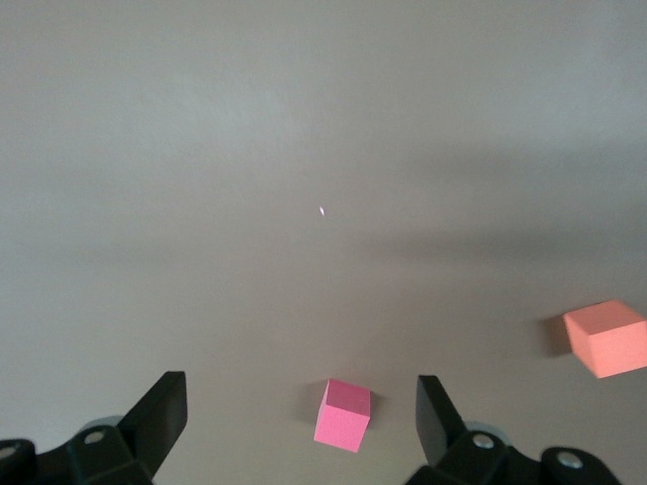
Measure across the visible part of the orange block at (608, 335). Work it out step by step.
Physical span ~ 8.2 cm
Edge pixels: (600, 303), (618, 373)
Apparent span = sqrt((618 - 600)**2 + (373 - 303)**2) = 72 px
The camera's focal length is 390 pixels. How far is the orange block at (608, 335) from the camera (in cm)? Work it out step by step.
Depth = focal length * physical span / apparent span = 390 * 8.2 / 72 = 44.4 cm
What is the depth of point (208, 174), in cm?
48.1
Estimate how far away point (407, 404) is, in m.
0.55
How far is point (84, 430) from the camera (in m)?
0.11
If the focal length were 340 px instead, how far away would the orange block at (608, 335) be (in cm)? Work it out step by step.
Depth = focal length * physical span / apparent span = 340 * 8.2 / 72 = 38.7 cm
